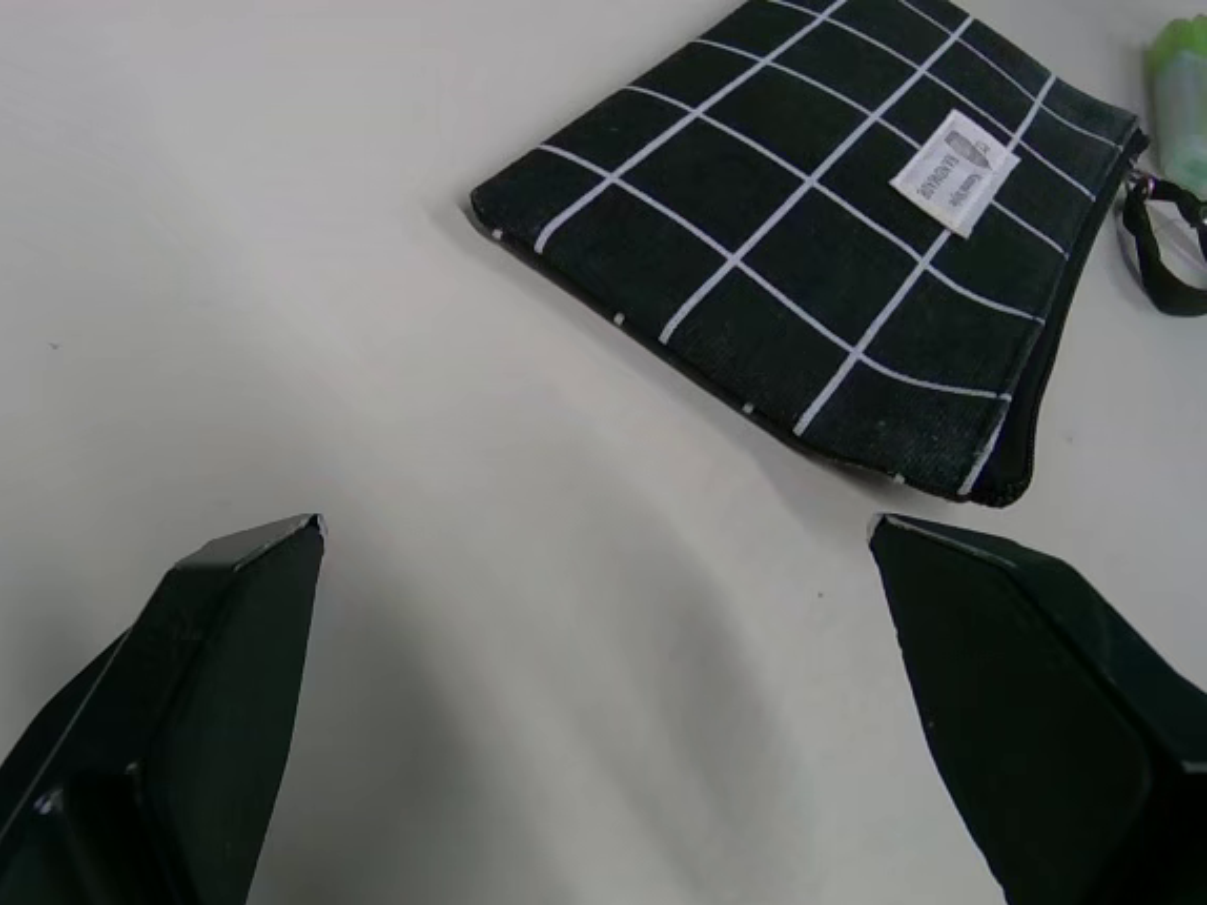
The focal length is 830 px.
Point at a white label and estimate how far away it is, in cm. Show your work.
Pixel: (962, 167)
Endpoints: (922, 147), (991, 196)
Apparent span = √((991 - 922)² + (196 - 147)²) = 85 px
Actual span ≈ 2.4 cm
Depth = focal length × actual span / apparent span = 830 × 2.4 / 85 = 23.4 cm
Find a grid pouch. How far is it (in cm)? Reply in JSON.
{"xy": [840, 209], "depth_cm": 20.9}
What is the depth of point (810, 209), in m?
0.205
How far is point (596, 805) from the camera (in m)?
0.130
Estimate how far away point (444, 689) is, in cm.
13.2
